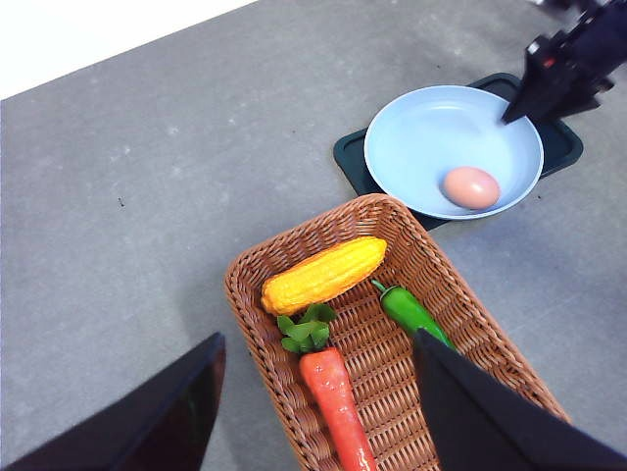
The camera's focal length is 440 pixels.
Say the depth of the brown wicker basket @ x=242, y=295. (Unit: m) about 0.425 m
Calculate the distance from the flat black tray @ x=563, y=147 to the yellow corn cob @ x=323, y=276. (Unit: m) about 0.354 m
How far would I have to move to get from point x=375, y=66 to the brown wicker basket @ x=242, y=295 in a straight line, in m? about 0.419 m
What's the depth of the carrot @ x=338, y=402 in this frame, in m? about 0.384 m
